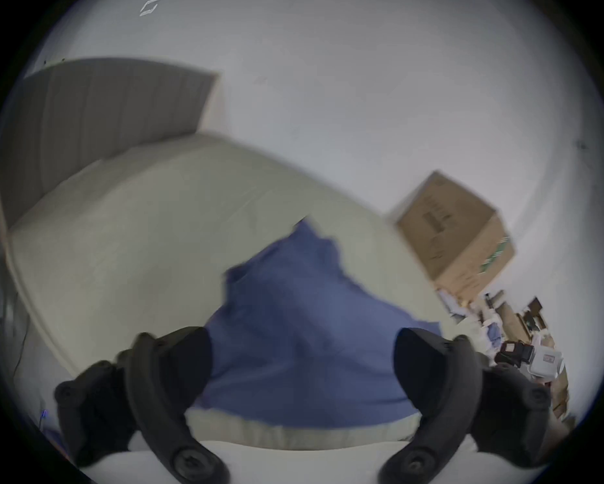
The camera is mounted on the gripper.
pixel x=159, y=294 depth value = 22.8 centimetres.
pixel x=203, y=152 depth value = 65.1 centimetres.
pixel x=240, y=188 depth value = 57.5 centimetres.
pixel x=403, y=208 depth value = 119.9 centimetres.
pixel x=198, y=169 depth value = 53.6 centimetres.
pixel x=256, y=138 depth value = 97.0 centimetres.
